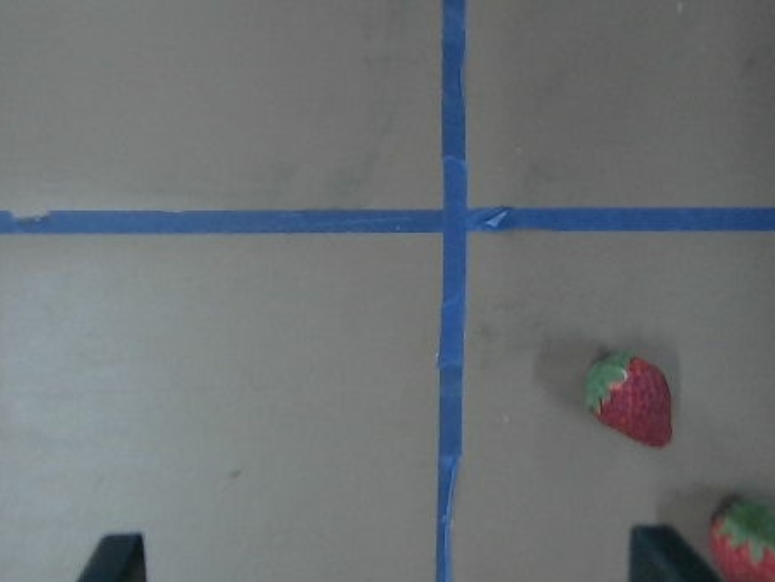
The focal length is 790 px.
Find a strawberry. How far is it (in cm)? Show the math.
Pixel: (625, 387)
Endpoints: (617, 431), (650, 365)
Apparent span = sqrt((650 - 617)^2 + (431 - 365)^2) = 74 px
Physical span ≈ 2.9 cm
Distance = focal length * physical span / apparent span = 790 * 2.9 / 74 = 31.0 cm
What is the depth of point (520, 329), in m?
0.34
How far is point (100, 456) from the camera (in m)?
0.34
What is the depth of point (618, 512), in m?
0.34
